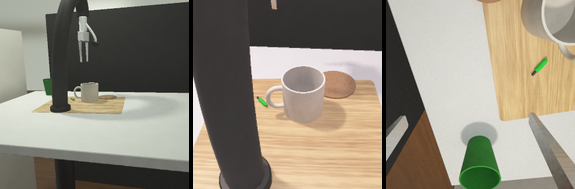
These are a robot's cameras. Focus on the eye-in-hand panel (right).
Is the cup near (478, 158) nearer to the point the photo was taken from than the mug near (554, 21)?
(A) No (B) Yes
(A)
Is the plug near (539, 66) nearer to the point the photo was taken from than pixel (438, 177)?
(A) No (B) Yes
(B)
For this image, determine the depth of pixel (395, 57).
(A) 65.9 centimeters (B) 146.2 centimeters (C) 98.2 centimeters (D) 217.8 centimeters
(A)
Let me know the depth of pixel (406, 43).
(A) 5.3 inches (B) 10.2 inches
(B)
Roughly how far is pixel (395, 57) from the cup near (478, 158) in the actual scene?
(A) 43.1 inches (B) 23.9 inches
(B)
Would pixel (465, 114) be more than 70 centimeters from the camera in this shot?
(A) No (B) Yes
(A)
